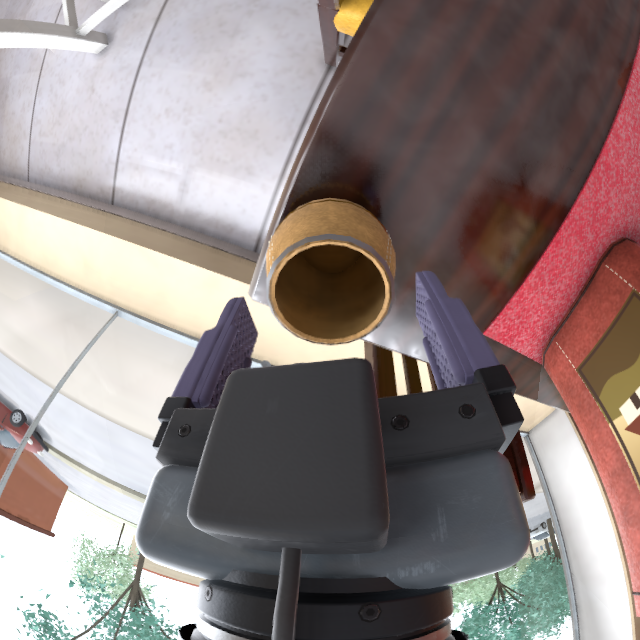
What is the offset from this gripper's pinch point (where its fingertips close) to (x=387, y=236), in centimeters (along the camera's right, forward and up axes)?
(3.7, 1.6, 4.5)

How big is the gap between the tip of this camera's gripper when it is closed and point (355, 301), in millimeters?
69

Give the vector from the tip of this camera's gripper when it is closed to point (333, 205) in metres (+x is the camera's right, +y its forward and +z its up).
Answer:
(0.002, 0.007, 0.062)

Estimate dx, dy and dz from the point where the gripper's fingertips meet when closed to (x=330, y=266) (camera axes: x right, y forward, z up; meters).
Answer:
(0.003, 0.080, 0.037)

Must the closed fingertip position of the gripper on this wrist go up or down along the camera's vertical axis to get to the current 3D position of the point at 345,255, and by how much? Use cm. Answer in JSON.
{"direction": "up", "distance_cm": 4.5}

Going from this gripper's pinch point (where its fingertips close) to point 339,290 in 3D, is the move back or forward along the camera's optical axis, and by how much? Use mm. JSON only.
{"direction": "forward", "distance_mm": 78}

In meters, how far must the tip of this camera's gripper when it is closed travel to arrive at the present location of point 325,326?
0.043

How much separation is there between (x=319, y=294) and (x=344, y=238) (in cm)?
9.7

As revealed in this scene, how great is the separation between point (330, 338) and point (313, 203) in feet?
0.292

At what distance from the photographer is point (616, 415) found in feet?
0.511

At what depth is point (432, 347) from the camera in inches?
4.90

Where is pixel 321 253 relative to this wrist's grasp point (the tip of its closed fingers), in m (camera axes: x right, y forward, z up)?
(-0.005, 0.073, 0.047)

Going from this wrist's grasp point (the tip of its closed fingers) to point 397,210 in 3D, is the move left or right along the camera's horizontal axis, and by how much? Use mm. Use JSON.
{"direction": "right", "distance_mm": 57}

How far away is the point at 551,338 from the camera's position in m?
0.274

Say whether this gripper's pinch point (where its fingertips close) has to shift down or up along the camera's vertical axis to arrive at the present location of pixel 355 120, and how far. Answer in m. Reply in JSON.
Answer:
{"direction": "up", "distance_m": 0.139}

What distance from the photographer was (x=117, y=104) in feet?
2.166

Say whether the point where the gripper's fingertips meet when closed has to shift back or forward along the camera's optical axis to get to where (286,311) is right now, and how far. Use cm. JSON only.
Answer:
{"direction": "forward", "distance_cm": 2.9}

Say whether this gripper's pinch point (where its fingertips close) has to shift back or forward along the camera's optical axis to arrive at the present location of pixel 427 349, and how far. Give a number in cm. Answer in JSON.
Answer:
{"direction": "back", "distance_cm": 2.9}

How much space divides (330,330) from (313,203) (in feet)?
0.283

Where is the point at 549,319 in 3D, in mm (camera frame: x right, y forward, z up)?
(276, 263, 1)
